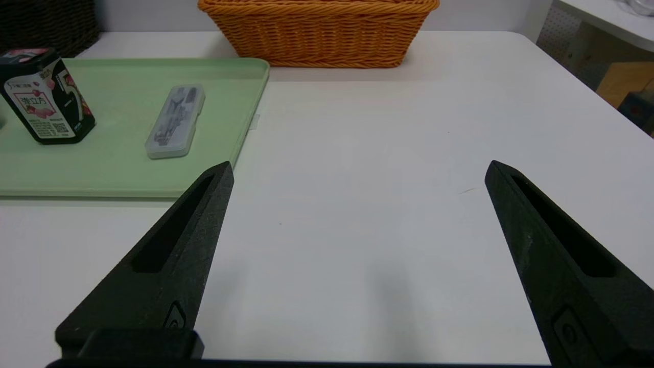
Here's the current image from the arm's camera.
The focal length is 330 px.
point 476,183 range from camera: 275 mm
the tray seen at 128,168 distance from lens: 292 mm
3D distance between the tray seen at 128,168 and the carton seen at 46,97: 92 mm
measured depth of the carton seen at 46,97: 286 mm
